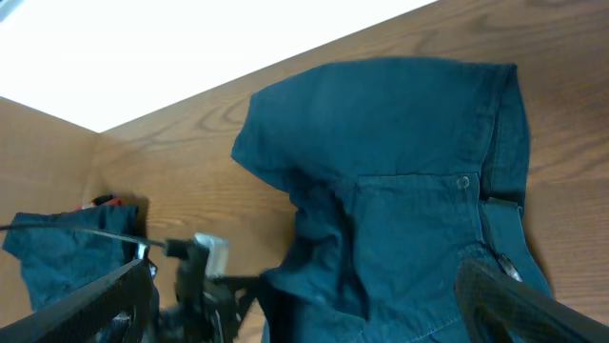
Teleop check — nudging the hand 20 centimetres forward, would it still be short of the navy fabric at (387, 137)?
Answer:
yes
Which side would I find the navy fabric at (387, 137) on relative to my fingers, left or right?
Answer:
The navy fabric at (387, 137)? right.
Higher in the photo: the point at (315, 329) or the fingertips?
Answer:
In the photo, the fingertips appear higher than the point at (315, 329).
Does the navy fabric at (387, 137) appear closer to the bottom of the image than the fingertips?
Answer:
No.
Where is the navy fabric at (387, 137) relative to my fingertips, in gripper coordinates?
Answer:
Shift 13.9 centimetres right, 9.2 centimetres down and 41.4 centimetres forward.
